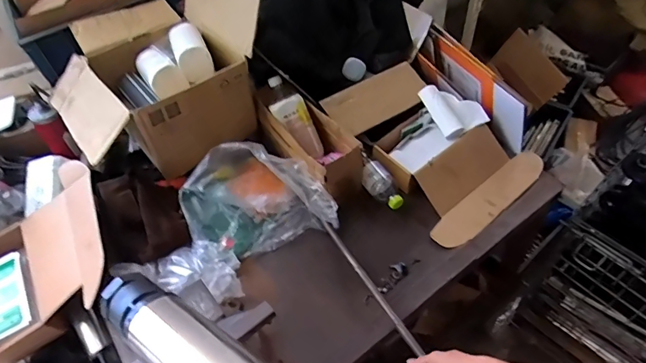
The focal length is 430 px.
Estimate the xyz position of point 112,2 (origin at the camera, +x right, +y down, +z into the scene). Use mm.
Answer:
(-537, -457, 1090)

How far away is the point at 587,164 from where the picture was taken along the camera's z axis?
1.70 meters

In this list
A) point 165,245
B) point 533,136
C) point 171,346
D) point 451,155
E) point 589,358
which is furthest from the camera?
point 533,136

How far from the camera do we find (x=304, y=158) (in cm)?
89.6

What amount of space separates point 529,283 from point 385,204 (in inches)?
22.97

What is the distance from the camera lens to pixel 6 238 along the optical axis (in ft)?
3.04

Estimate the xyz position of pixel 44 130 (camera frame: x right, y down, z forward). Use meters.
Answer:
(-0.675, -0.124, 1.038)

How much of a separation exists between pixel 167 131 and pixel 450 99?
671 millimetres

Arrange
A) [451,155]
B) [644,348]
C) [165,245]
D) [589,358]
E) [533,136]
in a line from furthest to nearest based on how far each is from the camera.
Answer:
[533,136] > [589,358] > [644,348] > [451,155] > [165,245]

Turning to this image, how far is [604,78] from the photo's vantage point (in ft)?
7.35

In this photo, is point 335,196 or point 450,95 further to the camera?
point 450,95

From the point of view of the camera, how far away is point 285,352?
30.80 inches

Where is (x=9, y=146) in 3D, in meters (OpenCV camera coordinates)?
(-0.808, -0.092, 1.102)

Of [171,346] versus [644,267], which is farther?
[644,267]

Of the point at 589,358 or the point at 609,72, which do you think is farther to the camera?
the point at 609,72

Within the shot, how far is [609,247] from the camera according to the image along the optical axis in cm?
96.3

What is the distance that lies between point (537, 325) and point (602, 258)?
1.423 ft

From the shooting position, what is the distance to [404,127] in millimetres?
1084

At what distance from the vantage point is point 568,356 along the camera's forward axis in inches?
51.69

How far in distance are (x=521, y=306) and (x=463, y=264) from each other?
0.66 m

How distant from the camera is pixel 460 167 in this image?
38.35 inches

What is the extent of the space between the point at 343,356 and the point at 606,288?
0.72 m

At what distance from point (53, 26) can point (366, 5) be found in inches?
31.86
